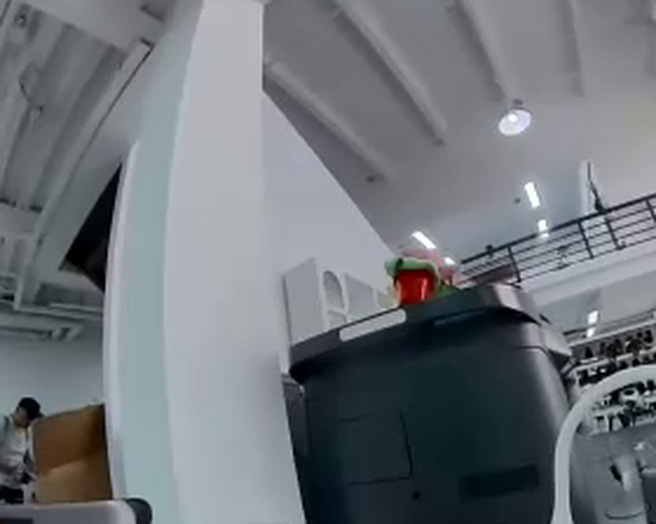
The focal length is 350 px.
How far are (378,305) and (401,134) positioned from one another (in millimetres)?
4060

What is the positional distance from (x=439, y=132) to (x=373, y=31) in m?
1.96

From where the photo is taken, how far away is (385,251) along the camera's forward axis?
374.4cm

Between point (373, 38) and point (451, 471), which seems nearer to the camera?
point (451, 471)

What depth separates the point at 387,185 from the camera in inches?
260.97

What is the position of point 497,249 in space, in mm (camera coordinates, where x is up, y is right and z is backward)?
(330, 3000, -5934)

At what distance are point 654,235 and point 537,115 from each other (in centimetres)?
264.5

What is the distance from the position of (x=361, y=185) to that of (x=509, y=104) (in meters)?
2.92

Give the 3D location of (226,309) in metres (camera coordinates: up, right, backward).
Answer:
(-0.083, -0.188, -0.648)

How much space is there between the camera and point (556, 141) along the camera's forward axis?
5.10 meters

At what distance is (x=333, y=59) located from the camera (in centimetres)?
474.5

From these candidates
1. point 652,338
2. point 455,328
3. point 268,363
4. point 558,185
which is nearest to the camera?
point 455,328

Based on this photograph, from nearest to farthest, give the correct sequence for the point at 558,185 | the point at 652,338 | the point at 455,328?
1. the point at 455,328
2. the point at 652,338
3. the point at 558,185

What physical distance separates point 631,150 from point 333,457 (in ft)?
21.66

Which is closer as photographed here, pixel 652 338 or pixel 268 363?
pixel 268 363

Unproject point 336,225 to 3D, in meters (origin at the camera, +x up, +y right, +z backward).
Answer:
(0.316, 0.067, -3.129)

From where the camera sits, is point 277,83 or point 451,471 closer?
point 451,471

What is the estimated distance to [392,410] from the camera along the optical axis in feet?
1.89

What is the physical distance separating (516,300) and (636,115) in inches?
246.11

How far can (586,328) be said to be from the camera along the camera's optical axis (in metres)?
5.15

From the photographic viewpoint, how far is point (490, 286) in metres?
0.54

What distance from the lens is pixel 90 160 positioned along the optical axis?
1859mm

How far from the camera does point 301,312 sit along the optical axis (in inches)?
83.66
